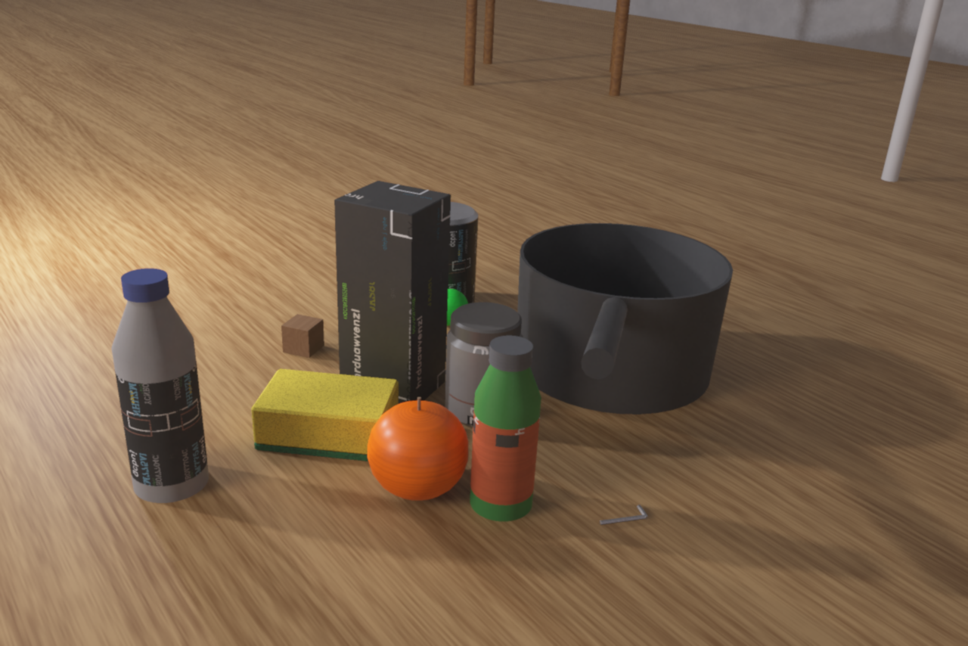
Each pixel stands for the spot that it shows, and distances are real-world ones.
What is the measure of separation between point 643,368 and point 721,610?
0.247 meters

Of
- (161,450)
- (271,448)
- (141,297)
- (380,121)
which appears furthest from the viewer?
(380,121)

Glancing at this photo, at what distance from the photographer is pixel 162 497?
2.076ft

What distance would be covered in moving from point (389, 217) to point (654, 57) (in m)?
2.433

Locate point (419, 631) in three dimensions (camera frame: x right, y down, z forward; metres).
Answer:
(-0.040, 0.191, 0.533)

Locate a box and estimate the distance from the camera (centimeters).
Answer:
(393, 285), 71.8 centimeters

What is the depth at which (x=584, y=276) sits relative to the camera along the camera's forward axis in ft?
3.038

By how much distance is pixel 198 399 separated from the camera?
2.063 feet

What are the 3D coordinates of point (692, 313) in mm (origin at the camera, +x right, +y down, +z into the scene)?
(181, -8, 747)

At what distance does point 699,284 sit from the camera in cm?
87.5

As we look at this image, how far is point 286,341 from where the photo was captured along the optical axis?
850mm

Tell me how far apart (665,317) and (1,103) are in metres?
1.654

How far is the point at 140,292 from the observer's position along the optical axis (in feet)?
1.890

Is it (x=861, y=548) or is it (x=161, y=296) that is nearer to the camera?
(x=161, y=296)

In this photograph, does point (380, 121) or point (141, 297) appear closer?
point (141, 297)

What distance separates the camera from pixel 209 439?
71.3cm

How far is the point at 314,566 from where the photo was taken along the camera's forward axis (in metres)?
0.581

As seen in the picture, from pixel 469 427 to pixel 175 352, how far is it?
0.263m
